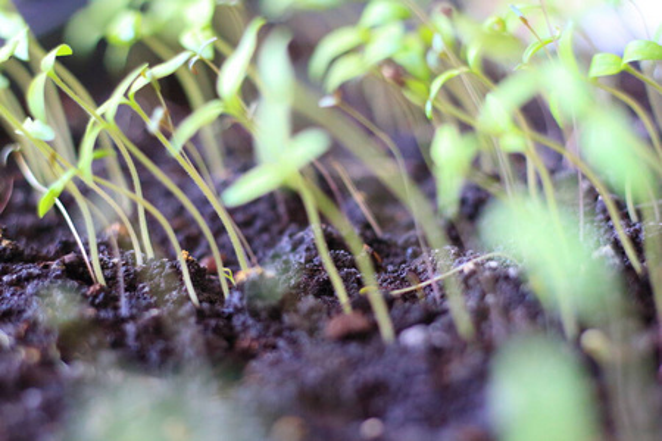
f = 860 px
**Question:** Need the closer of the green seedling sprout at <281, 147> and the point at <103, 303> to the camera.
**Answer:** the green seedling sprout at <281, 147>

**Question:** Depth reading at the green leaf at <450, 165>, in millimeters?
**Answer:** 124 millimeters

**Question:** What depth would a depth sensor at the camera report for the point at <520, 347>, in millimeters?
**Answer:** 120 millimeters

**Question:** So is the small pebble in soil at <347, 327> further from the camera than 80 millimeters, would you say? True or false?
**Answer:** true

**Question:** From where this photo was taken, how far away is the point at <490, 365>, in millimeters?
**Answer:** 118 millimeters

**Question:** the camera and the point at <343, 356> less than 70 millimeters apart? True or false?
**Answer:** false

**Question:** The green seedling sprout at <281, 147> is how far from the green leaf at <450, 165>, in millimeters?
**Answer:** 25 millimeters

